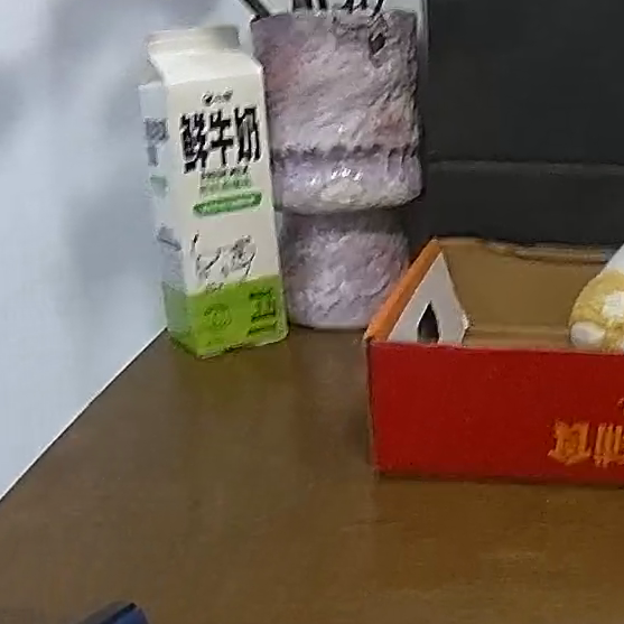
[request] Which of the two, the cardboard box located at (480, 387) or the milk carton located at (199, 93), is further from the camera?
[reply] The milk carton.
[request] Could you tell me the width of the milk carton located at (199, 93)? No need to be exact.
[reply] Around 0.08m, I'd say.
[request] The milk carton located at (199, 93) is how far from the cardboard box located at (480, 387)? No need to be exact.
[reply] Estimated: 0.30m.
